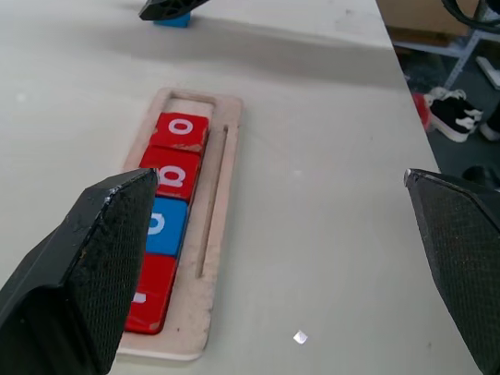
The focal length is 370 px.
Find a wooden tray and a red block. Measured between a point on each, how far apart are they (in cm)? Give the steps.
Wooden tray: pixel (182, 338), depth ≈ 14.3 cm
Red block: pixel (149, 305), depth ≈ 14.7 cm
Offset across the image ≈ 1.8 cm
Depth offset = 14.7 - 14.3 = 0.4 cm
Straight-line distance = √(offset across the image² + depth offset²) = √(1.8² + 0.4²) = 1.8 cm
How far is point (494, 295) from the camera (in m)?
0.067
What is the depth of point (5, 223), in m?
0.177
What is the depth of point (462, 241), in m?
0.077
